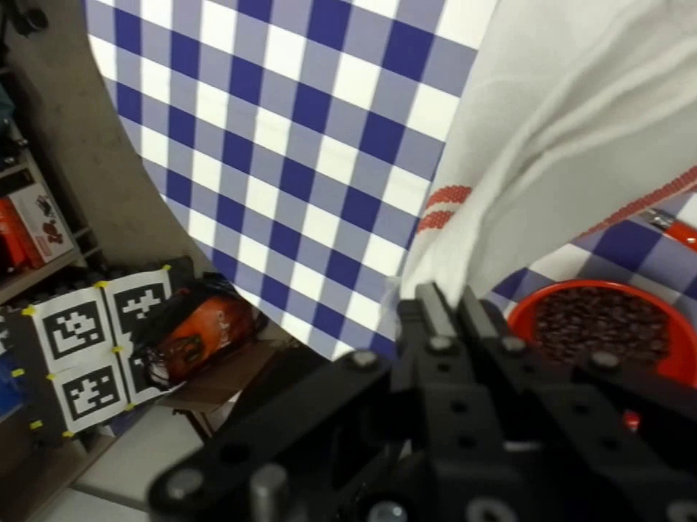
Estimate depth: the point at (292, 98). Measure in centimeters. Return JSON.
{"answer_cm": 56.2}
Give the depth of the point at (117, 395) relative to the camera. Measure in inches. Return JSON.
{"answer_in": 76.8}
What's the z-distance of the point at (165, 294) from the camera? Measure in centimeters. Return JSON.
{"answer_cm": 194.5}
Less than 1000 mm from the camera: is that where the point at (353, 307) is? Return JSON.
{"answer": true}
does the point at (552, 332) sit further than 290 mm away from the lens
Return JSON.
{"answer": true}
